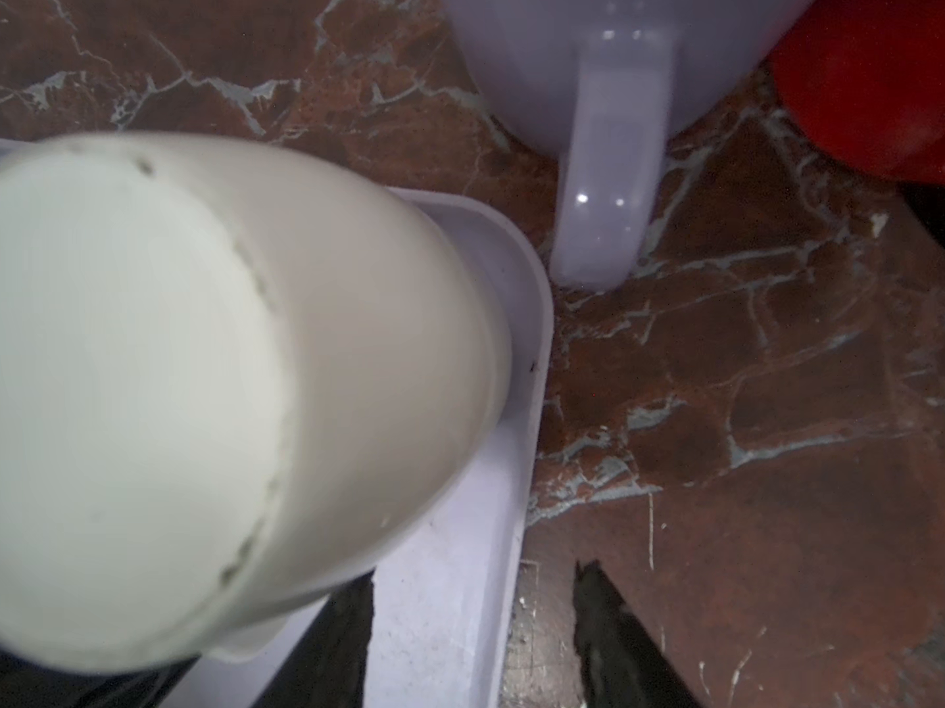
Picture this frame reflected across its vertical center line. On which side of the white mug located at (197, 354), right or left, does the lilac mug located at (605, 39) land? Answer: left
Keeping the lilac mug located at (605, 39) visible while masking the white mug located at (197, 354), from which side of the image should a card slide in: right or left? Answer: left
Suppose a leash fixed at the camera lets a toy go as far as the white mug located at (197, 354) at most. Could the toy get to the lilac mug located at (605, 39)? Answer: no
